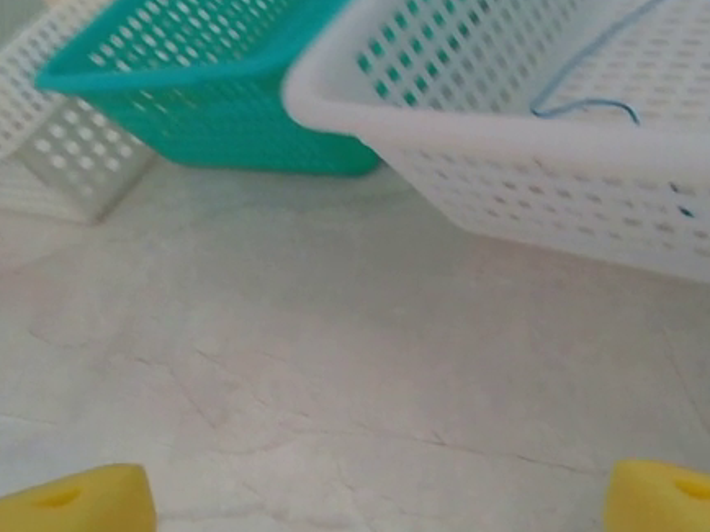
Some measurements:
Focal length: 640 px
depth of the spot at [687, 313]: 23.7 centimetres
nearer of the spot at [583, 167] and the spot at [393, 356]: the spot at [583, 167]
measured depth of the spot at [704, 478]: 8.2 centimetres
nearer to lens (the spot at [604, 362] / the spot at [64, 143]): the spot at [604, 362]
